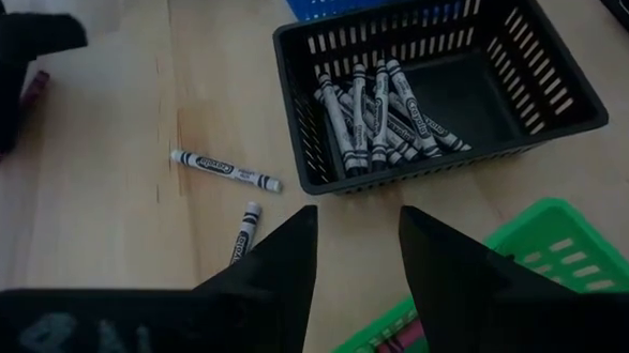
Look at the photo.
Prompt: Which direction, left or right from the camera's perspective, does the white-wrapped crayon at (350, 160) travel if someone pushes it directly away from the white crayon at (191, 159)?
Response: Right

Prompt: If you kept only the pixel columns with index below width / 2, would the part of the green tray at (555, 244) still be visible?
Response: No

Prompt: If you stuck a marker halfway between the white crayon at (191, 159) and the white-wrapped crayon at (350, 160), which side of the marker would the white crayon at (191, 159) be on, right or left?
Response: Left

